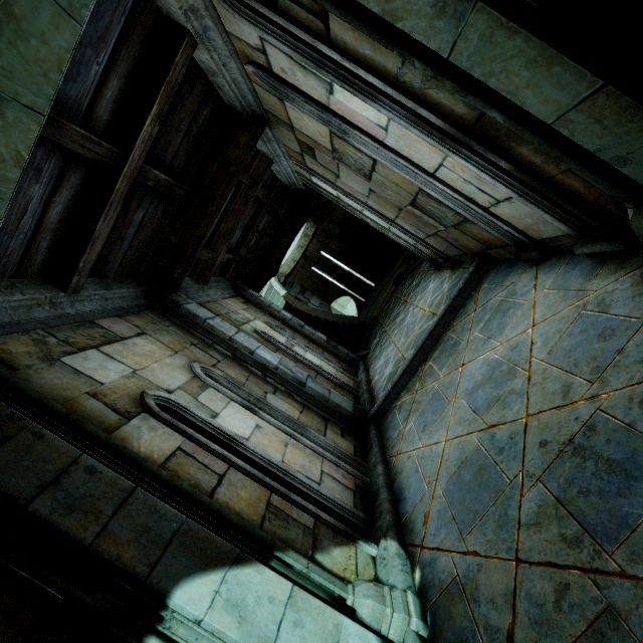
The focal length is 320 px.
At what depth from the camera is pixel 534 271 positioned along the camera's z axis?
3.42m

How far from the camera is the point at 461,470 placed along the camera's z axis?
105 inches

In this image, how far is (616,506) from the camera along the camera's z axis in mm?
1526

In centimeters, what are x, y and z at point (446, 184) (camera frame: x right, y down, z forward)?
(125, -137, 322)

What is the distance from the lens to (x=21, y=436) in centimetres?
186

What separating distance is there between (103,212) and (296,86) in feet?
7.61

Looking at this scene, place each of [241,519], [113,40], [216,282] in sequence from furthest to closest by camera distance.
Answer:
[216,282] > [113,40] > [241,519]

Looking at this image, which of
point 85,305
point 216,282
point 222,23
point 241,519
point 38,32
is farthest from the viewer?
point 216,282

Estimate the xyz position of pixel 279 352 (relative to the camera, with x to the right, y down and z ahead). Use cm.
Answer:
(-81, 60, 625)

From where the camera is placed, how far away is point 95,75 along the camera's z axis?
9.02 ft

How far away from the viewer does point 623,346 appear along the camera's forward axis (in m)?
1.98

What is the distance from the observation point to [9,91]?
1.63m

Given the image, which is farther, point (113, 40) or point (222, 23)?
point (222, 23)

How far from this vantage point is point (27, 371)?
98.1 inches

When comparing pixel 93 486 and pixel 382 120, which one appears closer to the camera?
pixel 93 486

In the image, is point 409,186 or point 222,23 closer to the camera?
point 222,23

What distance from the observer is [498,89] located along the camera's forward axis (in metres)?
1.63

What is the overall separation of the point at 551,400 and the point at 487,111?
1914 millimetres

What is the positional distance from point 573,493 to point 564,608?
53 cm

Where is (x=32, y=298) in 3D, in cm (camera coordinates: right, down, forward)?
(-276, -22, 307)

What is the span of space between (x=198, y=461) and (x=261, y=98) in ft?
14.0

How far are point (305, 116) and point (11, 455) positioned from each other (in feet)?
13.2

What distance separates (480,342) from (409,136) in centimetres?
226
